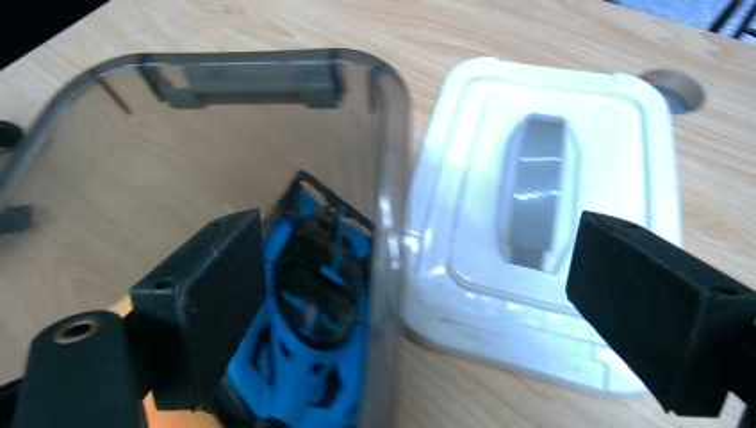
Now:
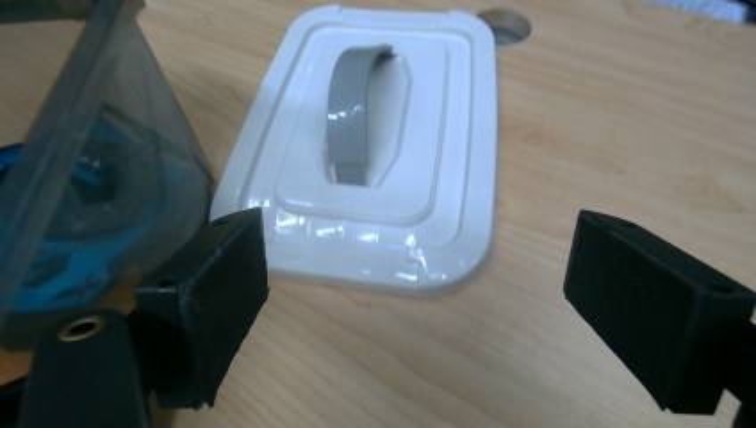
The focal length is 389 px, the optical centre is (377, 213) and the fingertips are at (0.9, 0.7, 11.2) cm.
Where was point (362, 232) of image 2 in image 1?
[541, 320]
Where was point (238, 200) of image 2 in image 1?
[414, 269]
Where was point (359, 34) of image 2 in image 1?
[520, 92]
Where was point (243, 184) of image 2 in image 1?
[417, 253]
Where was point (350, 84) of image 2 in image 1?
[538, 160]
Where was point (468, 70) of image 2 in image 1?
[640, 144]
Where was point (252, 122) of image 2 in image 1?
[420, 183]
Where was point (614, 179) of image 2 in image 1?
out of view
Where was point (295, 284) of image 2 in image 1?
[473, 365]
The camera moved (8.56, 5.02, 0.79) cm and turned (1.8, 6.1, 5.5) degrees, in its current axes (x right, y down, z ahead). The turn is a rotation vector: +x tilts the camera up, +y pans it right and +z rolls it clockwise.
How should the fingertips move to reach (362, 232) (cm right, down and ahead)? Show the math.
Same point in image 1: (541, 320)
Lens distortion: small
Corrected for the turn = (541, 320) rotated by (-1.8, -6.1, -5.5) degrees = (505, 315)
Disparity in x = 505 - 362 = 143 px
Pixels from centre = 505 - 377 = 128 px
Depth = (focal length * move right - pixels from centre * move ahead) / disparity = (389 * 8.56 - 128 * 0.79) / 143 = (3329.84 - 101.12) / 143 = 3228.72 / 143 = 22.6 cm
Right of the camera = (x - centre x) * depth / focal length = (362 - 377) * 22.6 / 389 = -0.9 cm
Down from the camera = (y - centre y) * depth / focal length = (232 - 213) * 22.6 / 389 = 1.1 cm
Offset = (right, down, depth) - fingertips = (-0.9, 1.1, 22.6) - (0.9, 0.7, 11.2) = (-1.8, 0.4, 11.4) cm
Would the fingertips close on that exact spot? no
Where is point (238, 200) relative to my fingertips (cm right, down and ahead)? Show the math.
Same point in image 1: (414, 269)
Lens distortion: small
Corrected for the turn = (414, 269) rotated by (-1.8, -6.1, -5.5) degrees = (378, 279)
Disparity in x = 378 - 238 = 140 px
Pixels from centre = 378 - 377 = 1 px
Depth = (focal length * move right - pixels from centre * move ahead) / disparity = (389 * 8.56 - 1 * 0.79) / 140 = (3329.84 - 0.79) / 140 = 3329.05 / 140 = 23.8 cm
Right of the camera = (x - centre x) * depth / focal length = (238 - 377) * 23.8 / 389 = -8.5 cm
Down from the camera = (y - centre y) * depth / focal length = (200 - 213) * 23.8 / 389 = -0.8 cm
Offset = (right, down, depth) - fingertips = (-8.5, -0.8, 23.8) - (0.9, 0.7, 11.2) = (-9.4, -1.5, 12.6) cm
Would the fingertips close on that exact spot? no
